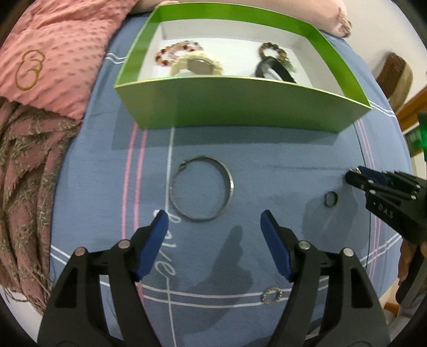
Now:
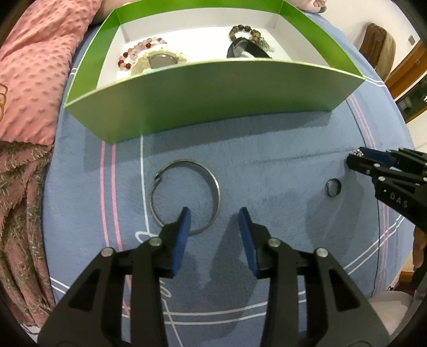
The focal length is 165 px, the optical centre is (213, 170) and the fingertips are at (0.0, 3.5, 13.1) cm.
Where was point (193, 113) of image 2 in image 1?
[222, 116]
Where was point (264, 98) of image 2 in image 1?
[283, 114]
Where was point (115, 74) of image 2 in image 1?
[152, 68]
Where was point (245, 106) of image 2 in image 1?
[266, 118]
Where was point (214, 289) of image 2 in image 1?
[217, 273]
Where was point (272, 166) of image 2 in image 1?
[281, 172]
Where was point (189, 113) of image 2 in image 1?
[219, 115]
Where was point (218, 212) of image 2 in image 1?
[228, 204]
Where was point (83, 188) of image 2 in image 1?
[108, 163]
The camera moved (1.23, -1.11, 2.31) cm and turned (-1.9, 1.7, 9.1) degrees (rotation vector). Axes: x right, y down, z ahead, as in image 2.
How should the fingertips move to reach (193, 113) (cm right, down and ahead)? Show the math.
In image 1: (222, 116)
Lens distortion: too large to triangulate
Estimated depth ≈ 13.1 cm
Right of the camera ≈ -1.7 cm
Down from the camera ≈ -4.7 cm
From the fingertips = (right, down, depth) - fingertips = (-1.7, -4.7, 13.1) - (0.0, 3.5, 13.1) = (-1.7, -8.2, 0.0) cm
Between the fingers? no
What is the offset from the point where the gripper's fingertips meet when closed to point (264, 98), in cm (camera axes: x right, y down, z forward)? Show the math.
In image 1: (283, 114)
Lens distortion: too large to triangulate
Estimated depth ≈ 12.8 cm
Right of the camera ≈ 4.4 cm
Down from the camera ≈ -6.2 cm
From the fingertips = (right, down, depth) - fingertips = (4.4, -6.2, 12.8) - (0.0, 3.5, 13.1) = (4.4, -9.7, -0.3) cm
Between the fingers? no
